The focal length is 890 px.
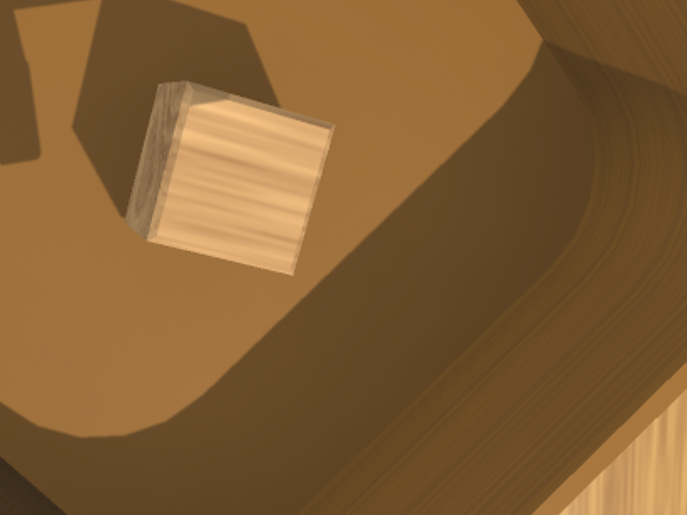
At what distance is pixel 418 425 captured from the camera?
0.203 meters

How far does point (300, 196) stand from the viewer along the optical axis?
0.532ft

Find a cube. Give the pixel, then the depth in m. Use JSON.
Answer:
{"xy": [228, 176], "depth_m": 0.157}

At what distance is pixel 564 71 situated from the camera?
0.212m

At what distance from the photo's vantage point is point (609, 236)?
210mm

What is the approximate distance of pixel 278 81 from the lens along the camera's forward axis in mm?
187

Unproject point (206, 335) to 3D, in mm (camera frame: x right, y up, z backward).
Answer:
(-30, -17, -190)

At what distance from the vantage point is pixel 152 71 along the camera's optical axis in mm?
176

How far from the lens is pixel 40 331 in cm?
17.6

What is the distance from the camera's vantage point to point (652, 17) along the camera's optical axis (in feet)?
0.575

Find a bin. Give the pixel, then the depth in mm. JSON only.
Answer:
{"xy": [159, 400], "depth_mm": 188}

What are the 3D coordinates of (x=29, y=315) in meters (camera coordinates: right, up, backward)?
(-0.064, -0.012, -0.174)
